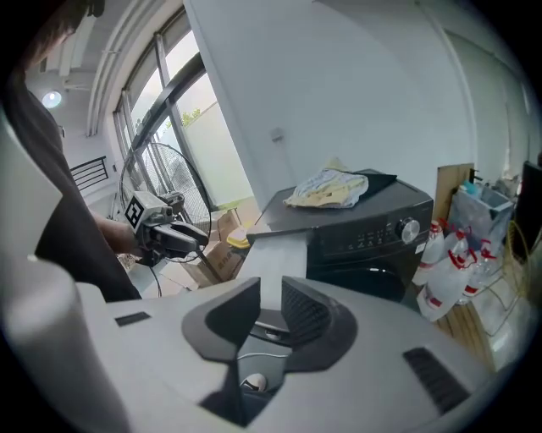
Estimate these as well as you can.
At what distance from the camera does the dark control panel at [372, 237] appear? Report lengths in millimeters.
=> 283 mm.
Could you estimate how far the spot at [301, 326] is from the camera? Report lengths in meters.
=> 0.08 m.
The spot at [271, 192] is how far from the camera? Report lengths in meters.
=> 1.15 m.
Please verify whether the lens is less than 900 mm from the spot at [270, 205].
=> Yes.
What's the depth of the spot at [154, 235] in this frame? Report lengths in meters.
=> 0.21 m.
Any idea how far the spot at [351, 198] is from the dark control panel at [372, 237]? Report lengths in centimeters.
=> 13 cm.
